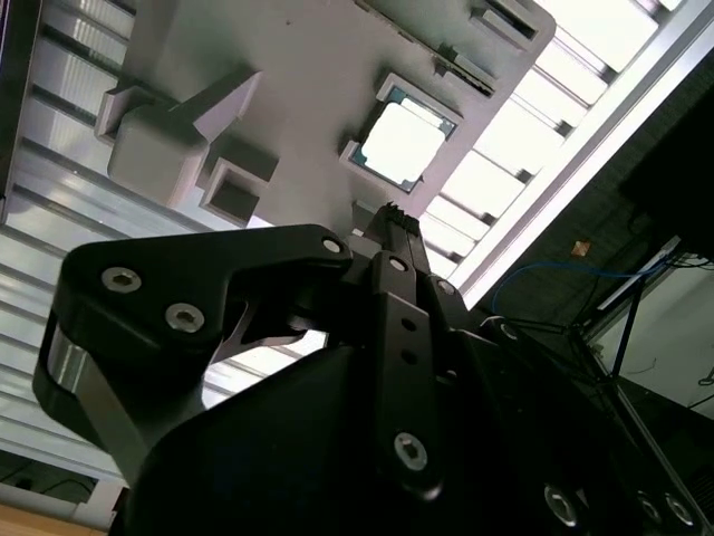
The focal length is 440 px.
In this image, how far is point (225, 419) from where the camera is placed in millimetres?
64

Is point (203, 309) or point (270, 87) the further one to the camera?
point (270, 87)

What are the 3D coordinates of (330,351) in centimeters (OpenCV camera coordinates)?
(-0.5, 1.7, 8.8)

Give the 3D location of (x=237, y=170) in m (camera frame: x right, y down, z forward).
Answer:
(-0.071, -0.058, 0.265)

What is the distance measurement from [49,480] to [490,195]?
1.091 m

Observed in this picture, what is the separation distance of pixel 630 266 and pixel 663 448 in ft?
2.508

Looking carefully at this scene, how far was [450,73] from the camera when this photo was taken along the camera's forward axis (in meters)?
0.249

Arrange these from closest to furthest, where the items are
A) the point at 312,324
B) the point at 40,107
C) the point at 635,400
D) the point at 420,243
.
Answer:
the point at 312,324
the point at 420,243
the point at 40,107
the point at 635,400

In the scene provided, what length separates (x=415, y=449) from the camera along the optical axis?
68mm

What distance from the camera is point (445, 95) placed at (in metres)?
0.276

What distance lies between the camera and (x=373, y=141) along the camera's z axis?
27.9cm

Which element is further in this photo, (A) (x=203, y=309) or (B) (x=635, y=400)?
(B) (x=635, y=400)

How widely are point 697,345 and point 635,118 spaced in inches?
51.67

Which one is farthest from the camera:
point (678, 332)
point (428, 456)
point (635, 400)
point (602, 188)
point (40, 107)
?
point (635, 400)

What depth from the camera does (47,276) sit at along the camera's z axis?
1.171 ft

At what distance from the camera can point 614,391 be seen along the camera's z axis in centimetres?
107.7

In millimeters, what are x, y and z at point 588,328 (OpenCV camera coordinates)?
(650, 175, 1226)

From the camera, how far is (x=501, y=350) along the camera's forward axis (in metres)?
0.104

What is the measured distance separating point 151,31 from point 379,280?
0.241 meters

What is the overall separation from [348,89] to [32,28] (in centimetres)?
18.3

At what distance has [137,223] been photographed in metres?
0.334

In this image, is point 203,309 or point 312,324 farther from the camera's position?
point 312,324

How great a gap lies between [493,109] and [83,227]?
0.309 meters
